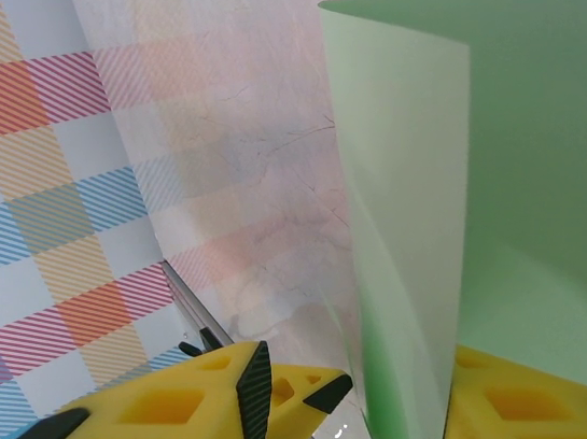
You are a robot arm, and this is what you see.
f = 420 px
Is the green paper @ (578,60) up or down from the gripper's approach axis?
Go up.
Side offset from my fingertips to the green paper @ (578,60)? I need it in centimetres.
Roughly 4.3 cm to the right.
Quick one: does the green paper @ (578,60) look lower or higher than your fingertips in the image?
The green paper @ (578,60) is higher in the image.
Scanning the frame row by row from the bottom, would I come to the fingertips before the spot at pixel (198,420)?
No.
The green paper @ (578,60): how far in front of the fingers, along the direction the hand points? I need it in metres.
Something like 0.012 m.
